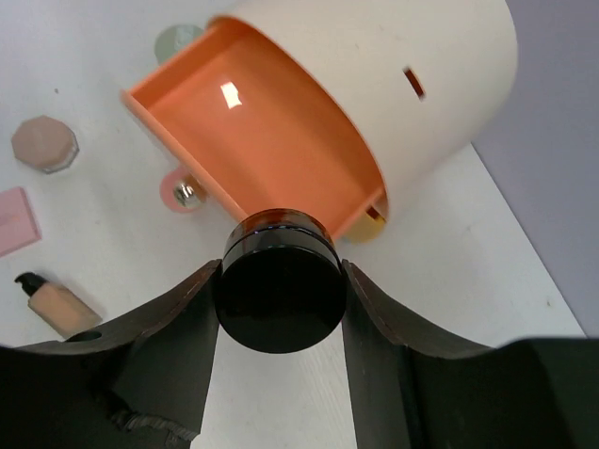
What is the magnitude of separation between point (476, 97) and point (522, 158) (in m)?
0.215

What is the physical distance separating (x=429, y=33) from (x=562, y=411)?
0.270 meters

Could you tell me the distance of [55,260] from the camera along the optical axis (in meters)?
0.438

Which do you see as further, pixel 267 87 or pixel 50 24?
pixel 50 24

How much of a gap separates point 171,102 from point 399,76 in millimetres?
182

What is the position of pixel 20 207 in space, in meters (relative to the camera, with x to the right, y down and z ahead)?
(-0.339, -0.021, 0.442)

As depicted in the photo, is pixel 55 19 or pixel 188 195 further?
pixel 55 19

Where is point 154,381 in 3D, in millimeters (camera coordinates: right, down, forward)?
(-31, 34, 79)

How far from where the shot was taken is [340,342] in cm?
43.1

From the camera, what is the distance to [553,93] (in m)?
0.373

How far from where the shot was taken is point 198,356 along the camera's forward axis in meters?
0.112

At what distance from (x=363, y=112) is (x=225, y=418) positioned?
1.164 feet

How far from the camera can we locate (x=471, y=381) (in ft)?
0.152

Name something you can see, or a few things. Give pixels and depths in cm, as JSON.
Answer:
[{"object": "pink octagonal compact", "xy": [45, 143], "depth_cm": 44.6}, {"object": "open orange drawer", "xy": [250, 139], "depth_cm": 29.8}]

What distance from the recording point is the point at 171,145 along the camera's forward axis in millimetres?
228

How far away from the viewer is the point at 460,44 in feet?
0.843

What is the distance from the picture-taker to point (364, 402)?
0.340ft

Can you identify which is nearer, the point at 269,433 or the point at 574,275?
the point at 269,433
